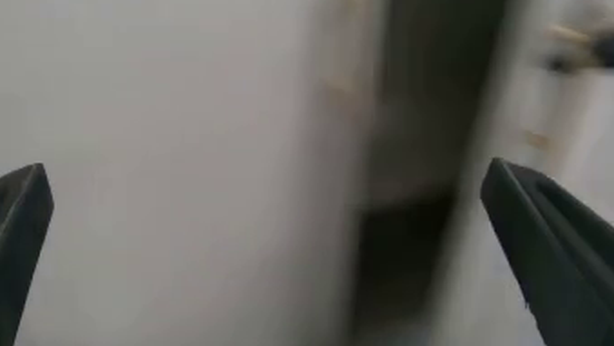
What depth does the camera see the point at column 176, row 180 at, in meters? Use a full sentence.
From the lens, the point at column 176, row 180 is about 0.553 m away.
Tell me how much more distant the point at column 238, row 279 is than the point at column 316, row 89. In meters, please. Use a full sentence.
Behind the point at column 316, row 89, at a greater camera distance, sits the point at column 238, row 279, by 0.096 m.
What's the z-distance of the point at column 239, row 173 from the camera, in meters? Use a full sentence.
The camera sees the point at column 239, row 173 at a depth of 0.585 m.
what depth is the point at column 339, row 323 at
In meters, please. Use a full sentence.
The point at column 339, row 323 has a depth from the camera of 0.813 m.
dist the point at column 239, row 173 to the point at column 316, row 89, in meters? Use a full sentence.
The straight-line distance between the point at column 239, row 173 and the point at column 316, row 89 is 0.109 m.
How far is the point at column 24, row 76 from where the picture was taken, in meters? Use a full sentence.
In this image, the depth of the point at column 24, row 76 is roughly 0.430 m.
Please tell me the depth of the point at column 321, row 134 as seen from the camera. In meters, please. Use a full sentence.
The range from the camera to the point at column 321, row 134 is 0.605 m.
